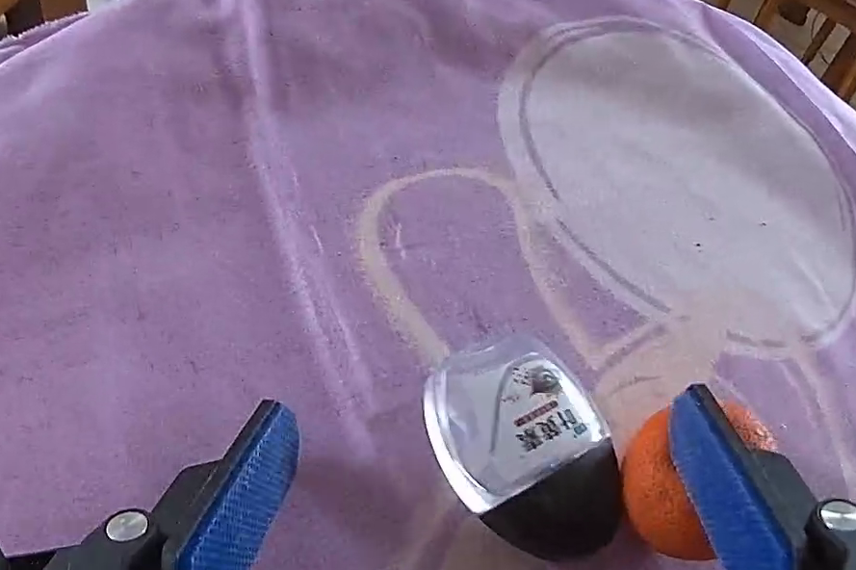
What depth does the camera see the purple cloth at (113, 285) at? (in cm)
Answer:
Around 12.6 centimeters.
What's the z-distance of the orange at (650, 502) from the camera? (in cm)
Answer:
About 10.7 centimeters from the camera.
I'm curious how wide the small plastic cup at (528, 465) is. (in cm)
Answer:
Somewhere near 3.3 centimeters.
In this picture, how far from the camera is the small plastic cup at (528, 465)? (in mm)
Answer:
Roughly 109 millimeters from the viewpoint.
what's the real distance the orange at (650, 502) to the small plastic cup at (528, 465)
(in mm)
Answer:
26 millimeters
